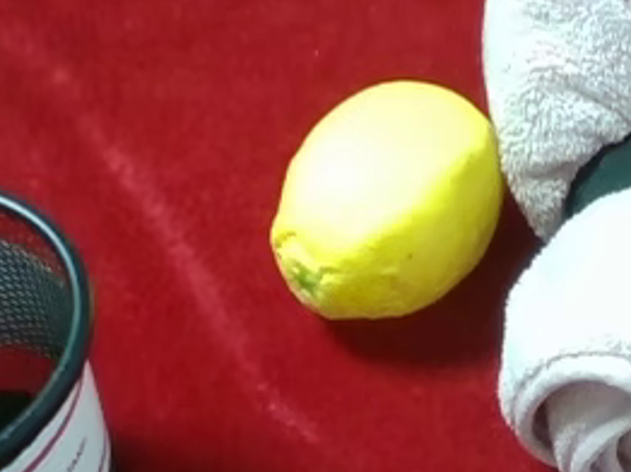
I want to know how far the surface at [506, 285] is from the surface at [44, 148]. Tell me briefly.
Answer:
Approximately 16.4 centimeters.
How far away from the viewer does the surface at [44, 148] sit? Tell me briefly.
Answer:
I'd estimate 50.5 centimeters.
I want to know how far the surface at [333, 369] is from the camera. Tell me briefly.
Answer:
Looks like 44.6 centimeters.
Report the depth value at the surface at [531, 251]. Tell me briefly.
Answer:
Estimated at 47.2 centimeters.
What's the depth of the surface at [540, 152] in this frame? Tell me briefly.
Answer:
About 42.3 centimeters.
